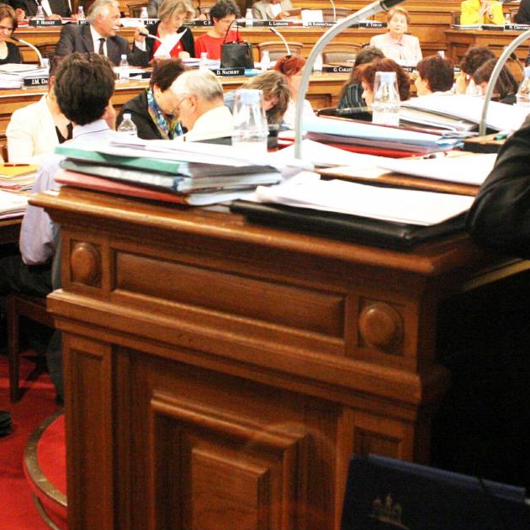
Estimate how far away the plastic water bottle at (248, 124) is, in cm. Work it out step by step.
Opposite edges: (252, 89), (249, 150)
Actual size: about 12.1 cm
Size in pixels = sqrt((252 - 249)^2 + (150 - 89)^2) = 61 px
Focal length: about 1120 px
Distance from the camera = focal length * actual size / size in pixels = 1120 * 12.1 / 61 = 222.2 cm
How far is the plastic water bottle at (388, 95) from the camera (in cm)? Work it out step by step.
Opposite edges: (389, 71), (384, 125)
Actual size: about 12.4 cm
Size in pixels = sqrt((389 - 384)^2 + (125 - 71)^2) = 54 px
Distance from the camera = focal length * actual size / size in pixels = 1120 * 12.4 / 54 = 257.2 cm
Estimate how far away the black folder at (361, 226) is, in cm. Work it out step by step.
Opposite edges: (232, 212), (466, 226)
Actual size: about 33.9 cm
Size in pixels = sqrt((466 - 232)^2 + (226 - 212)^2) = 234 px
Distance from the camera = focal length * actual size / size in pixels = 1120 * 33.9 / 234 = 162.3 cm
